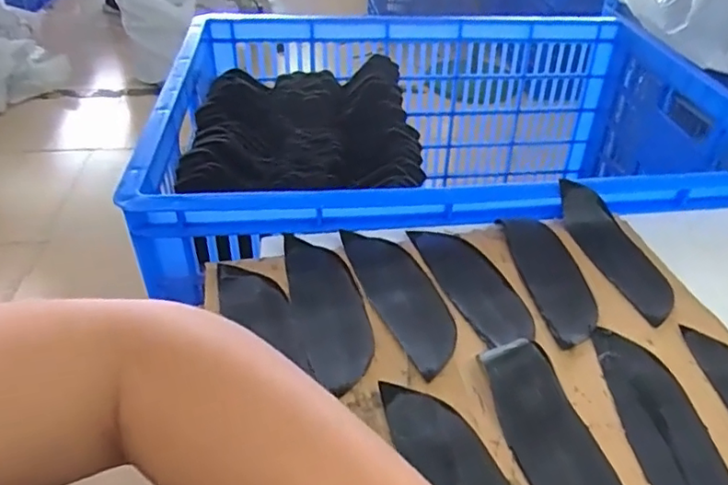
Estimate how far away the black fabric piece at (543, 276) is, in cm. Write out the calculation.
Edge pixels: (520, 219), (584, 340)
Actual size ≈ 10.9 cm
Size in the image = √((584 − 520)² + (340 − 219)²) = 137 px
Focal length ≈ 580 px
Distance from the camera = focal length × actual size ÷ size in the image = 580 × 10.9 ÷ 137 = 46.1 cm
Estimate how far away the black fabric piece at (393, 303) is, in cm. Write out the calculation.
Edge pixels: (343, 230), (441, 370)
Actual size ≈ 12.5 cm
Size in the image = √((441 − 343)² + (370 − 230)²) = 171 px
Distance from the camera = focal length × actual size ÷ size in the image = 580 × 12.5 ÷ 171 = 42.4 cm
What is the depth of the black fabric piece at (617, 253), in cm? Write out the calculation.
Edge pixels: (559, 181), (669, 315)
Actual size ≈ 13.8 cm
Size in the image = √((669 − 559)² + (315 − 181)²) = 173 px
Distance from the camera = focal length × actual size ÷ size in the image = 580 × 13.8 ÷ 173 = 46.3 cm
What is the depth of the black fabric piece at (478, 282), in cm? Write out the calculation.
Edge pixels: (424, 231), (512, 341)
Actual size ≈ 10.8 cm
Size in the image = √((512 − 424)² + (341 − 231)²) = 141 px
Distance from the camera = focal length × actual size ÷ size in the image = 580 × 10.8 ÷ 141 = 44.4 cm
